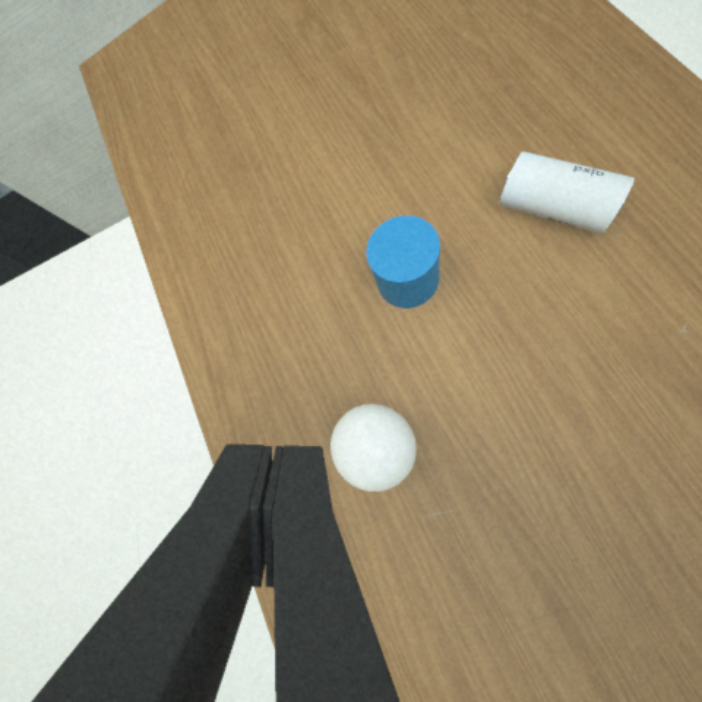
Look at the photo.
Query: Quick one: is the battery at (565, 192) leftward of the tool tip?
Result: no
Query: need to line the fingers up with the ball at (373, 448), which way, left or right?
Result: right
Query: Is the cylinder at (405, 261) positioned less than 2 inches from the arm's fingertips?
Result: no
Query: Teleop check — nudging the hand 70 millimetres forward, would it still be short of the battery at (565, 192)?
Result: yes
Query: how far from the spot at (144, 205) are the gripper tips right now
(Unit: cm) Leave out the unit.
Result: 26.6
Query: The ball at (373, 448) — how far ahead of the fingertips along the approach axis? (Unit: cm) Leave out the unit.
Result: 6.1
